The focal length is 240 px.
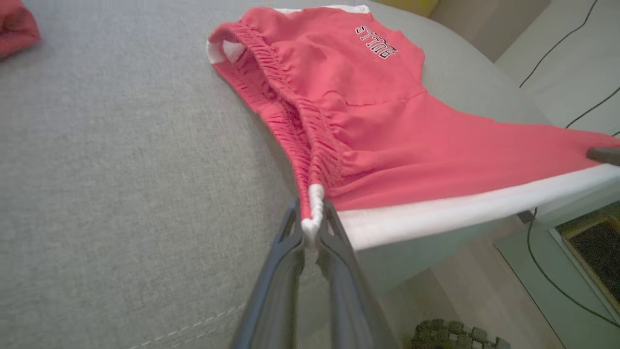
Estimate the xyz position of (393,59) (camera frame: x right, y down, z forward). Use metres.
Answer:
(0.110, -0.140, 0.306)

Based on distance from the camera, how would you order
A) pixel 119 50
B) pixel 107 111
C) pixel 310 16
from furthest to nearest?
pixel 310 16
pixel 119 50
pixel 107 111

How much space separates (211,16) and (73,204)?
8.92 inches

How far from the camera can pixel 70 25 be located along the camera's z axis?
190mm

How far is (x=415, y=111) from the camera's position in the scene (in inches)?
10.05

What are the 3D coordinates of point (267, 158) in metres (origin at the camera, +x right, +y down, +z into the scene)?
(-0.032, -0.007, 0.185)

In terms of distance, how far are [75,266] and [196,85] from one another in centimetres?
14.6

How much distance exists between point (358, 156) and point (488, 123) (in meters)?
0.213

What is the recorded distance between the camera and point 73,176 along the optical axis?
13.4 cm

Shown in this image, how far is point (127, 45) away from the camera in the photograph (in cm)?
19.5

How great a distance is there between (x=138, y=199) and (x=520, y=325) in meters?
0.988

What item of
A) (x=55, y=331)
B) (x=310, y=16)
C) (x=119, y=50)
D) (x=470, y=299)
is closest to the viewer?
(x=55, y=331)

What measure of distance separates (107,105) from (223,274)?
14.1 centimetres

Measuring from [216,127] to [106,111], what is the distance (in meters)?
0.073

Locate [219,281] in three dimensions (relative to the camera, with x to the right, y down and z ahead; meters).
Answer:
(-0.055, 0.071, 0.146)

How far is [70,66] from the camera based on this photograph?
168 mm

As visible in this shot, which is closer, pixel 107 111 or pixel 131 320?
pixel 131 320

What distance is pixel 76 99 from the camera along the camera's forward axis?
156 millimetres

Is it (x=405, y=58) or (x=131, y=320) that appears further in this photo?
(x=405, y=58)

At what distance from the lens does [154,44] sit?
8.08 inches

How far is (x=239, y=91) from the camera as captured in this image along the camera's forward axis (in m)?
0.200

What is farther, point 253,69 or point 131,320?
point 253,69

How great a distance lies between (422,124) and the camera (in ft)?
0.811
